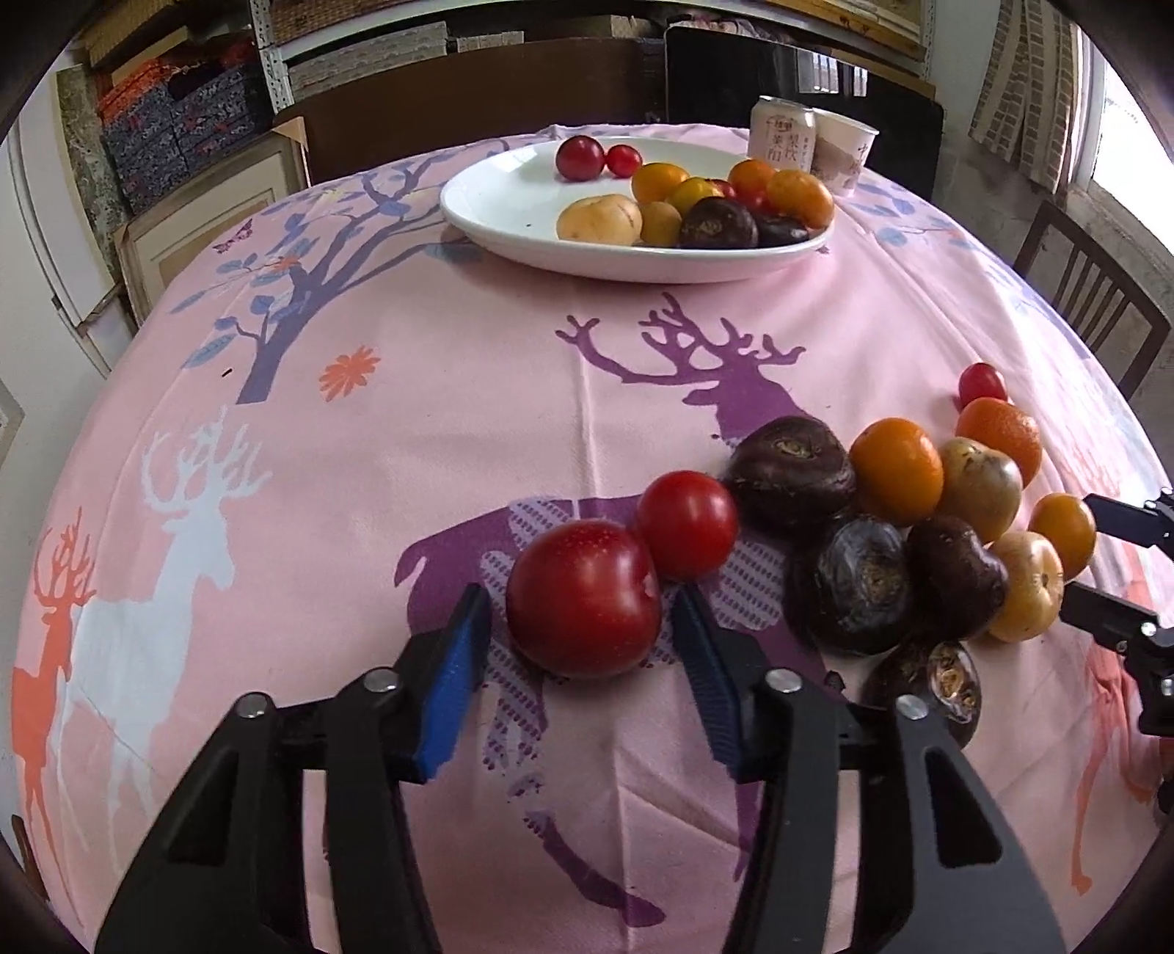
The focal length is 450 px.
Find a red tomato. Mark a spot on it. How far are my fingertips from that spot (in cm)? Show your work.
Where the fingertips would meet: at (579, 601), depth ≈ 13.1 cm
Red tomato: at (580, 591), depth ≈ 9.7 cm
Forward = object depth − fingertip depth = 9.7 − 13.1 = -3.4 cm
Right of the fingertips ≈ 0.0 cm
Down from the fingertips ≈ -1.1 cm
Distance = √(forward² + right² + down²) = √((-3.4)² + 0.0² + (-1.1)²) = 3.6 cm
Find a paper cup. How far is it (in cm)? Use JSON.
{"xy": [841, 140], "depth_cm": 27.8}
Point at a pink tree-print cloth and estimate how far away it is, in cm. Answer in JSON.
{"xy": [348, 415], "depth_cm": 17.0}
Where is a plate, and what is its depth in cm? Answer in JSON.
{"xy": [507, 200], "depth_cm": 27.3}
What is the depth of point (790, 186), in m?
0.188
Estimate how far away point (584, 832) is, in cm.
9.1
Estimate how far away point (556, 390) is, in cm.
17.2
